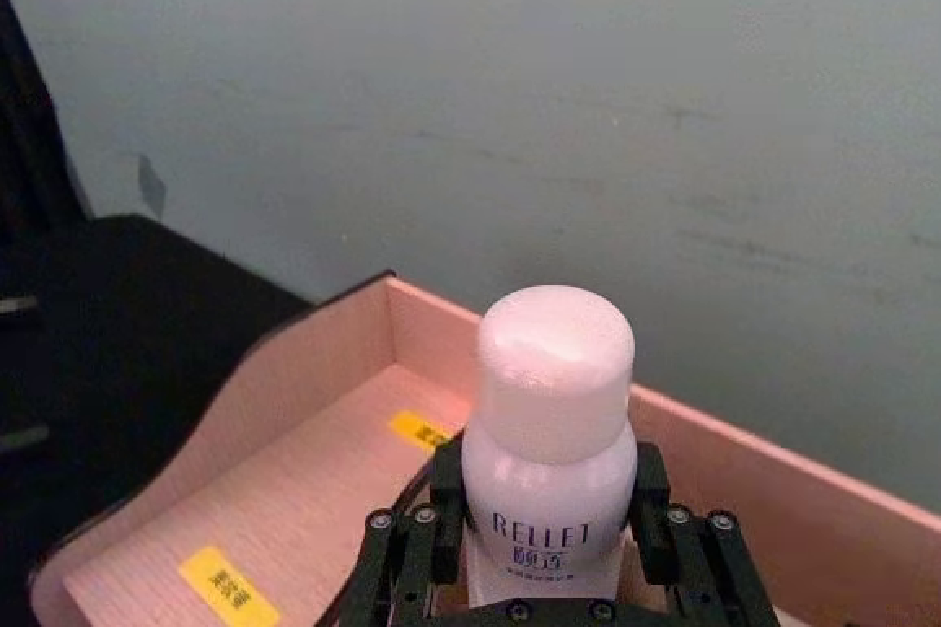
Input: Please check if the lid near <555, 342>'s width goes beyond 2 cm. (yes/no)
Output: Yes
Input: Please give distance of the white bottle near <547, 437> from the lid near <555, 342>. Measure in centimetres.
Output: 2.0 cm
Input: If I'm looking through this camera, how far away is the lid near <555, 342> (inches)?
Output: 5.1 in
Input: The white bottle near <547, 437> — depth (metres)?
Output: 0.131 m
